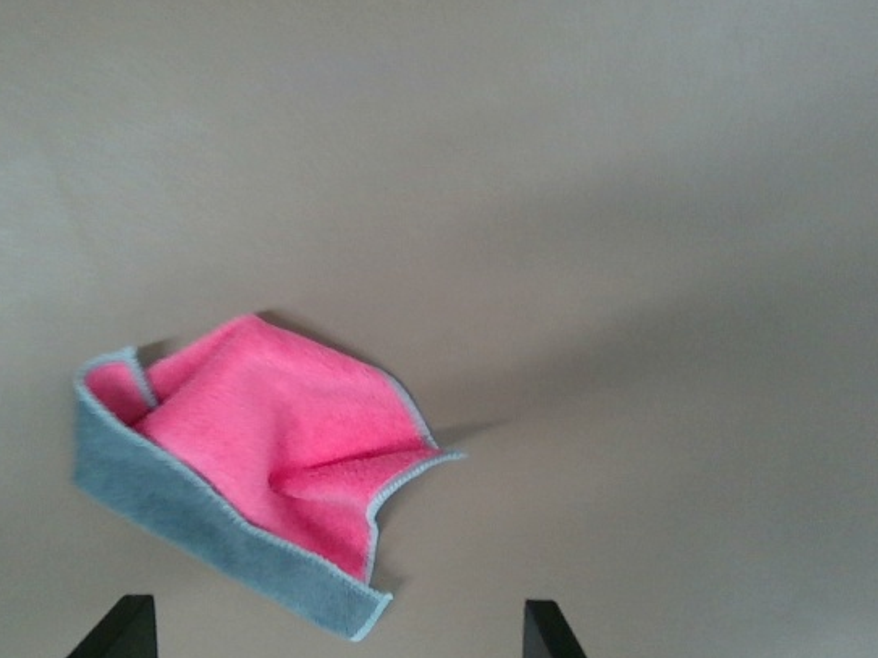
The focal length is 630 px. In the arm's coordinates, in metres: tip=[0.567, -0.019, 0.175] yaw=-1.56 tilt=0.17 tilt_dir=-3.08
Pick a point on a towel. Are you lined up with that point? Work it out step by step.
Towel: pixel (259, 447)
Going straight down, the gripper lands at: (360, 403)
Offset right in the picture ~ -0.053 m
Offset up in the picture ~ -0.019 m
Picture right, in the arm's axes = (cos(yaw), sin(yaw)) = (cos(-1.56), sin(-1.56)) = (0.011, -1.000)
Picture up, in the arm's axes = (-sin(yaw), cos(yaw)) = (1.000, 0.011)
Move = offset right * picture right + offset up * picture up = -0.053 * (0.011, -1.000) + (-0.019) * (1.000, 0.011) = (-0.020, 0.053) m
Goal = tip + move = (0.567, -0.019) + (-0.020, 0.053) = (0.547, 0.034) m
Length of the move = sqrt((-0.020)**2 + 0.053**2) = 0.057 m
Lined up (within 0.02 m)? 0.057 >= 0.02, so no
